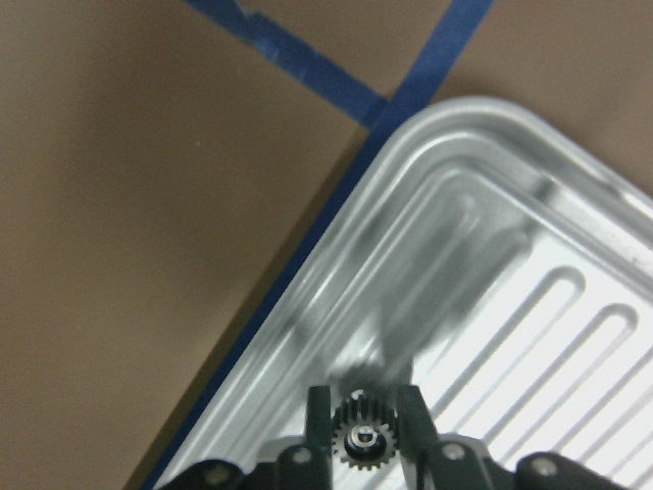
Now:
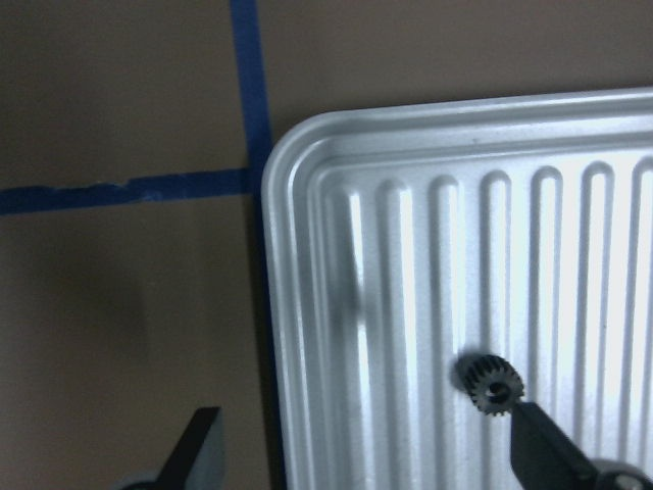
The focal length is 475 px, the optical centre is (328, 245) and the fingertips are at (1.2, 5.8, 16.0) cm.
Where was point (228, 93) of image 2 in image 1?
[433, 3]
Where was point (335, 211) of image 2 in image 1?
[439, 219]
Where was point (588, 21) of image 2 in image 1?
out of view
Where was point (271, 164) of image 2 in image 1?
[421, 119]
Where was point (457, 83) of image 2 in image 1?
out of view
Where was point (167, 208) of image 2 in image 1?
[272, 75]
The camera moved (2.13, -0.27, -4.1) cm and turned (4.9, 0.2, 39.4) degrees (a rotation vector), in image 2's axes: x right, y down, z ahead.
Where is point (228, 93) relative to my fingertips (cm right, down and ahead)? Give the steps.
In image 1: (433, 3)
Lens distortion: small
Corrected for the turn = (433, 3) rotated by (-4.9, -0.2, -39.4) degrees = (270, 39)
Shift in y = 39 - 93 = -54 px
Pixels from centre = 39 - 245 = -206 px
Depth = (focal length * move down - pixels from centre * move ahead) / shift = (475 * (-0.27) - (-206) * (-4.1)) / (-54) = (-128.25 - 844.6) / (-54) = -972.85 / (-54) = 18.0 cm
Right of the camera = (x - centre x) * depth / focal length = (228 - 328) * 18.0 / 475 = -3.8 cm
Down from the camera = (y - centre y) * depth / focal length = (93 - 245) * 18.0 / 475 = -5.8 cm
From the fingertips = (right, down, depth) - fingertips = (-3.8, -5.8, 18.0) - (1.2, 5.8, 16.0) = (-5.0, -11.6, 2.0) cm
Between the fingers? no
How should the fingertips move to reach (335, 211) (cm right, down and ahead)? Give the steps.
In image 1: (439, 219)
Lens distortion: small
Corrected for the turn = (439, 219) rotated by (-4.9, -0.2, -39.4) degrees = (409, 193)
Shift in x = 409 - 335 = 74 px
Pixels from centre = 409 - 328 = 81 px
Depth = (focal length * move right - pixels from centre * move ahead) / shift = (475 * 2.13 - 81 * (-4.1)) / 74 = (1011.75 - (-332.1)) / 74 = 1343.85 / 74 = 18.2 cm
Right of the camera = (x - centre x) * depth / focal length = (335 - 328) * 18.2 / 475 = 0.3 cm
Down from the camera = (y - centre y) * depth / focal length = (211 - 245) * 18.2 / 475 = -1.3 cm
From the fingertips = (right, down, depth) - fingertips = (0.3, -1.3, 18.2) - (1.2, 5.8, 16.0) = (-0.9, -7.1, 2.2) cm
Between the fingers? no
